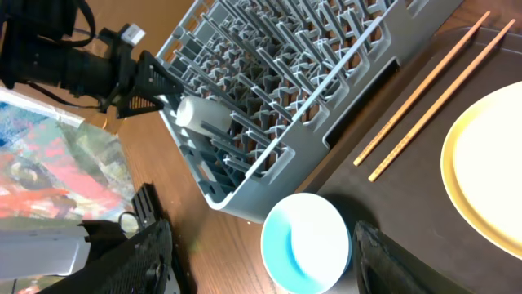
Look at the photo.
(1) To hold on to the pale-yellow plate at (481, 158) for as long as possible while panning, which way should the camera go, right or left? Answer in JSON.
Solution: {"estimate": "right"}
(2) Scanning sideways across the image, starting from which edge, left or right, would the pale-yellow plate at (481, 158) turn up later? Answer in JSON.
Solution: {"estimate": "left"}
